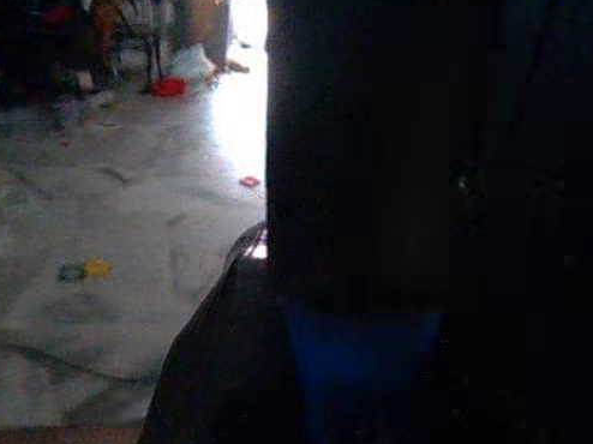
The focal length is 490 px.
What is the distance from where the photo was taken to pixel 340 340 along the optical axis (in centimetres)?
6.2

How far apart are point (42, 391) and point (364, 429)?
3.871 feet

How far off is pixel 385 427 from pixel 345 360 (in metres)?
0.013

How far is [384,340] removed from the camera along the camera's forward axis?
0.062 meters

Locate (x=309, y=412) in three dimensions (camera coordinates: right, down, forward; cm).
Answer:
(0.2, 2.6, 6.7)

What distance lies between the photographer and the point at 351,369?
0.063 m

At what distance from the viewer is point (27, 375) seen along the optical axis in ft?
3.559

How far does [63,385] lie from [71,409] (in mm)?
73

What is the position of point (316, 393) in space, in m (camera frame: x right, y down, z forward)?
(0.003, 0.023, 0.065)

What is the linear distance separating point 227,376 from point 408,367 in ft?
0.077

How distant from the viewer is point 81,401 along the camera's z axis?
103.8 cm

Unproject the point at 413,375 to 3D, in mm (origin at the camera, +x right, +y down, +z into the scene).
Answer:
(16, 20, 65)

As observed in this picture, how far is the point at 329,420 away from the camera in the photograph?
66 millimetres

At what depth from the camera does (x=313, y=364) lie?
6.4 centimetres

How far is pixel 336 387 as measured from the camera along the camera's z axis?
0.211 feet

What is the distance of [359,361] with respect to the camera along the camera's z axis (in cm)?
6.3

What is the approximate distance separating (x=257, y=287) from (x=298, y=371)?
14 mm
